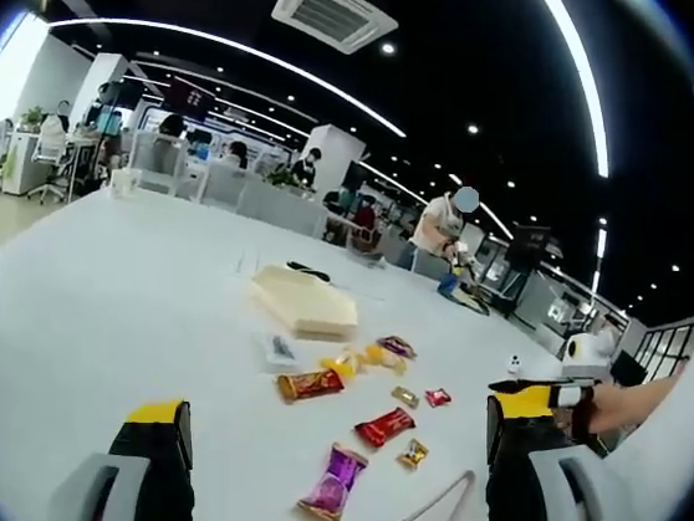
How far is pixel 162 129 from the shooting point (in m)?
1.387

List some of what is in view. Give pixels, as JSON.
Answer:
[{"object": "white worktop", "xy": [92, 308]}]

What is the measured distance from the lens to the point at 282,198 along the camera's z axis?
1.210 metres

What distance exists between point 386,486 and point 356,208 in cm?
456.5

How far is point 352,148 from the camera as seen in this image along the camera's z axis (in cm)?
550.7

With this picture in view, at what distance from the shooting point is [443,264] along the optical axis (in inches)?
69.93

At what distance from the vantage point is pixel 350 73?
10.552ft

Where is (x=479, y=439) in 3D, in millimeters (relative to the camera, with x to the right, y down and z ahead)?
(207, 266, 294)

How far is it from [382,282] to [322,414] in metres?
0.750

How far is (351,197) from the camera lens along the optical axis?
14.148 feet

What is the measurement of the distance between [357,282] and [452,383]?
0.455m

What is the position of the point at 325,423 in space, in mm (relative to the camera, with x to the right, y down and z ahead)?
(-22, 172, 240)

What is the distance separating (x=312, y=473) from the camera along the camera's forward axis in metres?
0.171

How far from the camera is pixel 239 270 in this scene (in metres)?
0.517

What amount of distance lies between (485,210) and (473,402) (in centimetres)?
606.7

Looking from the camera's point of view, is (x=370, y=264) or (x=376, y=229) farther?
(x=376, y=229)

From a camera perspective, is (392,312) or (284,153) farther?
(284,153)

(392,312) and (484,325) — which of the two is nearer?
(392,312)
